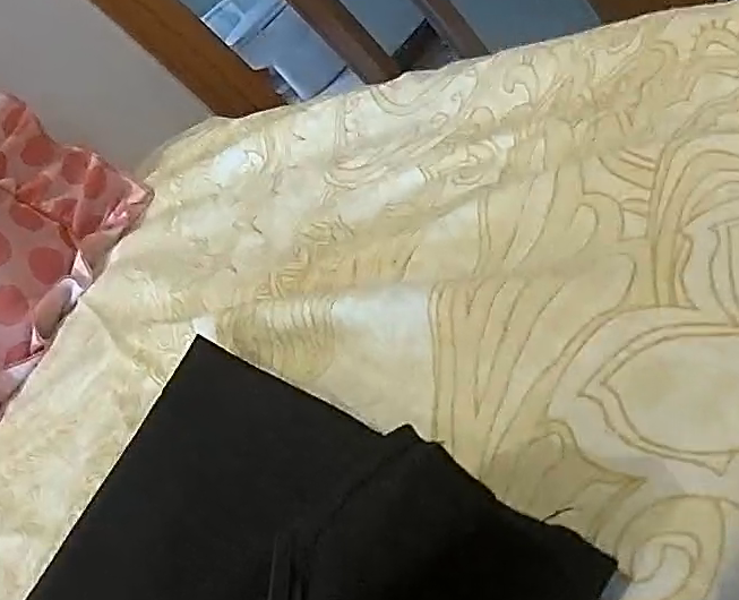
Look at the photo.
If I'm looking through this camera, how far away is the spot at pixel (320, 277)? 9 inches
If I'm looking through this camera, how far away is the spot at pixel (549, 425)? 5 inches
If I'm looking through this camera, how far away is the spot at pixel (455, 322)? 7 inches
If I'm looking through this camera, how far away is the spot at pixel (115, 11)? 25 inches
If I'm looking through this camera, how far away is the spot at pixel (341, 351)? 8 inches
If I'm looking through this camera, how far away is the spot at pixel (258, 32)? 109 inches
